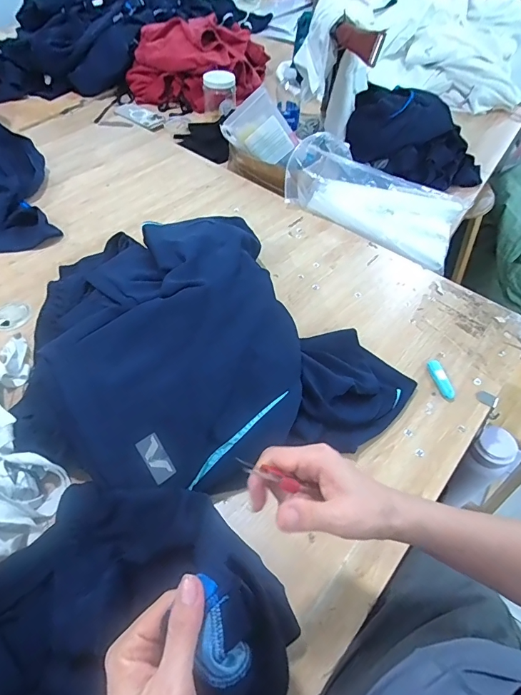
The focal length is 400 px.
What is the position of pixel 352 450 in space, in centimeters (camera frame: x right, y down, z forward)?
(12.5, 14.1, 54.8)

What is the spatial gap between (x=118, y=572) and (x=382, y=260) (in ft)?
2.23

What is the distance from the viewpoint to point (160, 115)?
117.6 centimetres

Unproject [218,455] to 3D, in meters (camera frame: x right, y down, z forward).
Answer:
(-0.052, 0.132, 0.492)

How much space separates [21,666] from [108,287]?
418 mm

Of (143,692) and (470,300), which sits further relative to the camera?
(470,300)

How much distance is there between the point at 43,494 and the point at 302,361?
1.260 feet

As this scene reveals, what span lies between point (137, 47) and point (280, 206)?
0.82m

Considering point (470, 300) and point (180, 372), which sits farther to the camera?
point (470, 300)

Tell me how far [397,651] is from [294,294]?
529mm

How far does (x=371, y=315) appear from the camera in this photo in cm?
70.2

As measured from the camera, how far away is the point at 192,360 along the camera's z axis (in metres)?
0.49

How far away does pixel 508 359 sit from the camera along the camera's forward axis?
645mm

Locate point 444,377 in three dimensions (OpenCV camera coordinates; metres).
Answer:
(0.280, 0.046, 0.612)

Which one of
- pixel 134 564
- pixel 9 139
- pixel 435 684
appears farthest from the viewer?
pixel 9 139

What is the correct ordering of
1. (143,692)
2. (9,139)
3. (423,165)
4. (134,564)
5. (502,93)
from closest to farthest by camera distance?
(143,692), (134,564), (9,139), (423,165), (502,93)

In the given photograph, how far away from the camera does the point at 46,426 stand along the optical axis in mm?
485

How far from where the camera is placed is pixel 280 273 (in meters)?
0.76

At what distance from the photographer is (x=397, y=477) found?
1.776 ft

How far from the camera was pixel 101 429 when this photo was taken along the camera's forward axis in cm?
45.9

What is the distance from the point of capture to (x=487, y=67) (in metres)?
1.20

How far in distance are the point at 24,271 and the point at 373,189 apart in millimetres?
733

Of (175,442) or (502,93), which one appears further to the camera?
(502,93)
